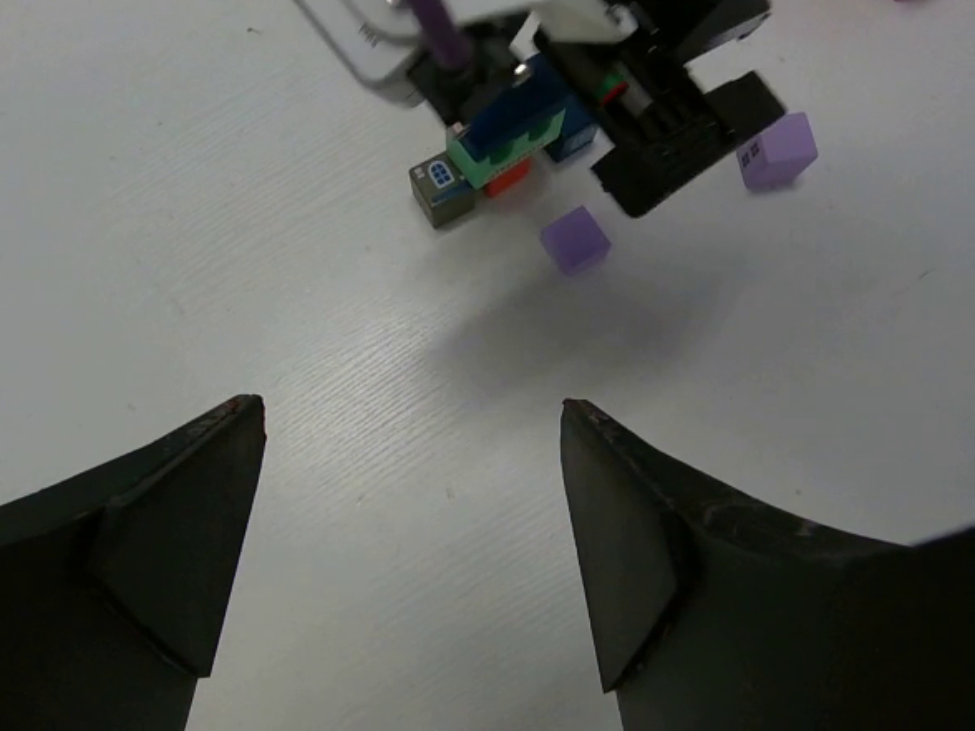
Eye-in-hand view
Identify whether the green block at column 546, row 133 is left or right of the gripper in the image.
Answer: For the green block at column 546, row 133, it's right.
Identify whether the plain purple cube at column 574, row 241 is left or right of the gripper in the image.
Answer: For the plain purple cube at column 574, row 241, it's right.
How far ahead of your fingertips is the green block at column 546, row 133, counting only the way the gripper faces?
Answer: It's 23.2 centimeters.
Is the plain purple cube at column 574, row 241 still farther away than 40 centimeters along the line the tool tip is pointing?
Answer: No.
